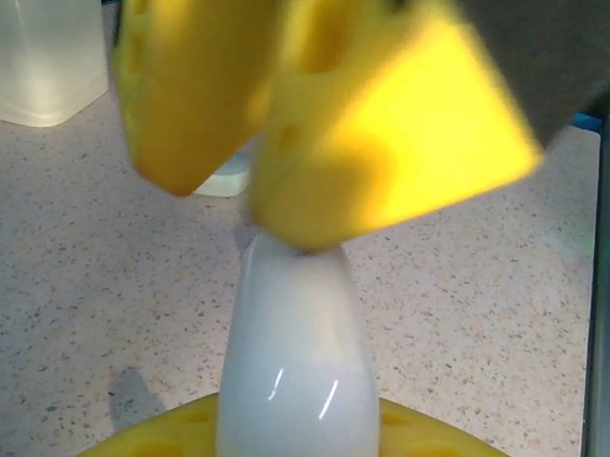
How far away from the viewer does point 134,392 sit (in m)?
0.25

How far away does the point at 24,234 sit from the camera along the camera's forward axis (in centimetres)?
33.1

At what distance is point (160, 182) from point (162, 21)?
33 millimetres

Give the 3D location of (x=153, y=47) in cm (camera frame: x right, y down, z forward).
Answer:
(-3.1, -3.7, 9.8)

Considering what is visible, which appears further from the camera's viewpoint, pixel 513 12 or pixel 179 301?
pixel 179 301

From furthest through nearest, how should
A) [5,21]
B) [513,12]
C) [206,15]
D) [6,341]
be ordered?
1. [5,21]
2. [6,341]
3. [206,15]
4. [513,12]

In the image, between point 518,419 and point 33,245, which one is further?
point 33,245

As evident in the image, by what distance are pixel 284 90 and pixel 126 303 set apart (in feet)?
0.86

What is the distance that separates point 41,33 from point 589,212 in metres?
0.51

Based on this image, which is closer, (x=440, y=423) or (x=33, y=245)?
(x=440, y=423)

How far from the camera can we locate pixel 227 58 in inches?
4.27

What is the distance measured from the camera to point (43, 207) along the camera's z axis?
0.36m

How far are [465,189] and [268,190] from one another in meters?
0.03

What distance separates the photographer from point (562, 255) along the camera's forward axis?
0.39 m

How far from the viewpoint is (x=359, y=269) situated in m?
0.35

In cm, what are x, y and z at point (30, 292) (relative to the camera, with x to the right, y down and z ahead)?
(-17.3, 4.0, 29.3)

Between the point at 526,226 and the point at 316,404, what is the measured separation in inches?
16.10

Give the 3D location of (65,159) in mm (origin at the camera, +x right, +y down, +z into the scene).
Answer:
(-206, -59, 407)

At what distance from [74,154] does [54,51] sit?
92 millimetres

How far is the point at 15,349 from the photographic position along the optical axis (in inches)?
10.29

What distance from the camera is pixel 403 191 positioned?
67 millimetres

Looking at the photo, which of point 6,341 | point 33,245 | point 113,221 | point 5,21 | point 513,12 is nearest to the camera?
point 513,12

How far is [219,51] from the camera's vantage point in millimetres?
107
